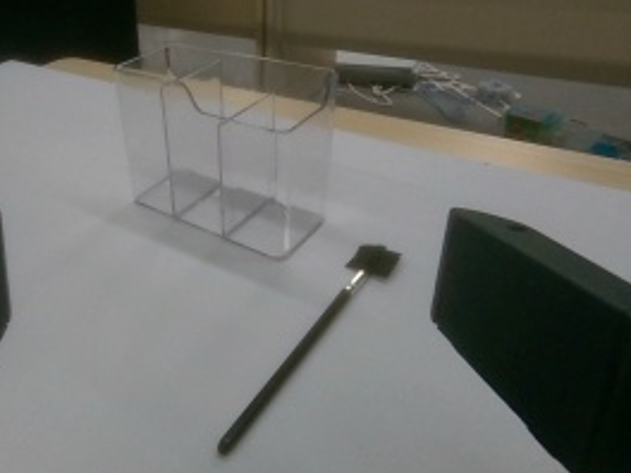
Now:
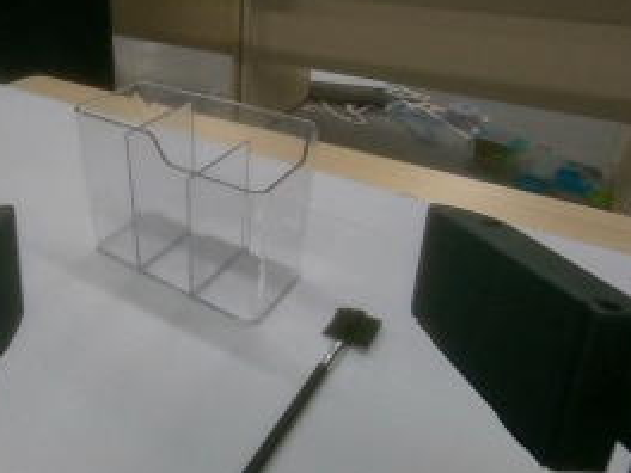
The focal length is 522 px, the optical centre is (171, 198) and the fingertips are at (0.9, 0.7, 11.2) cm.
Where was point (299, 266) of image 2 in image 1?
[324, 211]
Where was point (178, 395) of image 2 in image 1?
[212, 319]
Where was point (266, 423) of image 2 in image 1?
[292, 339]
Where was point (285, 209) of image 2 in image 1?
[309, 150]
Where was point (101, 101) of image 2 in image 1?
[137, 61]
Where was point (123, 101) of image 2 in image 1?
[157, 61]
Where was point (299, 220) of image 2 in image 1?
[323, 165]
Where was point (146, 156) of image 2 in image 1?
[180, 106]
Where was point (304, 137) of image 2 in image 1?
[325, 85]
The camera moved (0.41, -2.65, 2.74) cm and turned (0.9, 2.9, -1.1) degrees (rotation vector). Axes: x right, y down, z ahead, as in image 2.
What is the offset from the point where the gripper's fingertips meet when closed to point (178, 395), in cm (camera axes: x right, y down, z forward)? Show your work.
Same point in image 1: (212, 319)
Lens distortion: small
Without the rotation = (212, 319) rotated by (-0.9, -2.9, 1.1) degrees = (183, 328)
Shift in y = 328 − 395 = -67 px
Pixels from centre = 328 − 198 = 130 px
Depth = (focal length × move down − pixels from centre × move ahead) / shift = (522 × (-2.65) − 130 × 2.74) / (-67) = (-1383.3 − 356.2) / (-67) = -1739.5 / (-67) = 26.0 cm
Right of the camera = (x − centre x) × depth / focal length = (178 − 171) × 26.0 / 522 = 0.3 cm
Down from the camera = (y − centre y) × depth / focal length = (395 − 198) × 26.0 / 522 = 9.8 cm
From the fingertips = (right, down, depth) − fingertips = (0.3, 9.8, 26.0) − (0.9, 0.7, 11.2) = (-0.6, 9.1, 14.8) cm
Between the fingers? no
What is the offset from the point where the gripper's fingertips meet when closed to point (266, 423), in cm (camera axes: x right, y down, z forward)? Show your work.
Same point in image 1: (292, 339)
Lens distortion: small
Without the rotation = (292, 339) rotated by (-0.9, -2.9, 1.1) degrees = (262, 348)
Shift in y = 348 − 423 = -75 px
Pixels from centre = 348 − 198 = 150 px
Depth = (focal length × move down − pixels from centre × move ahead) / shift = (522 × (-2.65) − 150 × 2.74) / (-75) = (-1383.3 − 411) / (-75) = -1794.3 / (-75) = 23.9 cm
Right of the camera = (x − centre x) × depth / focal length = (266 − 171) × 23.9 / 522 = 4.3 cm
Down from the camera = (y − centre y) × depth / focal length = (423 − 198) × 23.9 / 522 = 10.3 cm
From the fingertips = (right, down, depth) − fingertips = (4.3, 10.3, 23.9) − (0.9, 0.7, 11.2) = (3.4, 9.6, 12.7) cm
Between the fingers? no
